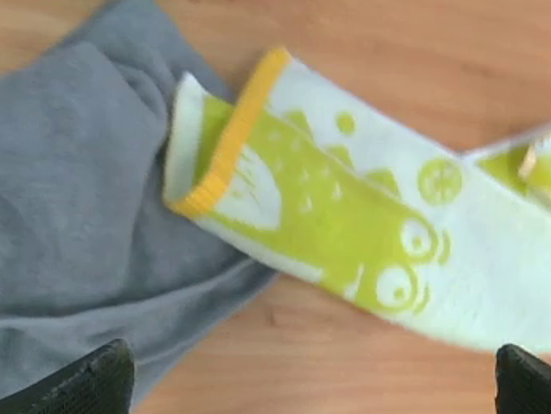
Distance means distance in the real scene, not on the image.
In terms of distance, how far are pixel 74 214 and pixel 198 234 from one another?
0.234 ft

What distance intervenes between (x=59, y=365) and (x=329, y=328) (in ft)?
0.524

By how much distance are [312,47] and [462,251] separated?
0.543ft

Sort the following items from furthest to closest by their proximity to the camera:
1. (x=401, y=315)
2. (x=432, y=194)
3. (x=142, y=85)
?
(x=432, y=194) → (x=401, y=315) → (x=142, y=85)

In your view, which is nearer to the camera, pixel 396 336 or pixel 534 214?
pixel 396 336

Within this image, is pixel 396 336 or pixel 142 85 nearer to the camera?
pixel 142 85

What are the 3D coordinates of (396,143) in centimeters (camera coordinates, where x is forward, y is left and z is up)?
(41.3, -8.0, 4.2)

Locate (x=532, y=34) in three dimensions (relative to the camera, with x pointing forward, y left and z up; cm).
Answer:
(45.7, -18.8, 12.6)

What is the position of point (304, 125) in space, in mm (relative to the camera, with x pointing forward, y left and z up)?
(382, -18, 48)

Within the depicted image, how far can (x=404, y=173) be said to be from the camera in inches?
16.04

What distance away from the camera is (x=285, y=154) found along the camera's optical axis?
0.360 meters

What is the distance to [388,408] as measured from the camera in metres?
0.389

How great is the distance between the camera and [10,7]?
0.376 m

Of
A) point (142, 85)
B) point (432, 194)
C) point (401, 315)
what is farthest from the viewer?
point (432, 194)

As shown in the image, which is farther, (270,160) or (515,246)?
(515,246)

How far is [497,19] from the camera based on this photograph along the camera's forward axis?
0.452 m

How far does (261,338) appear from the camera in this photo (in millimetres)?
378

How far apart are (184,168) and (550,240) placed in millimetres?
261

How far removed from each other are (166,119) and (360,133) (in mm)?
130

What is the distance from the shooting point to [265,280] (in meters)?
0.362

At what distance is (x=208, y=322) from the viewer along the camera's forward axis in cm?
35.4

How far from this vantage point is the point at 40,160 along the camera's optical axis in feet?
0.984

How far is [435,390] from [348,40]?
0.783ft
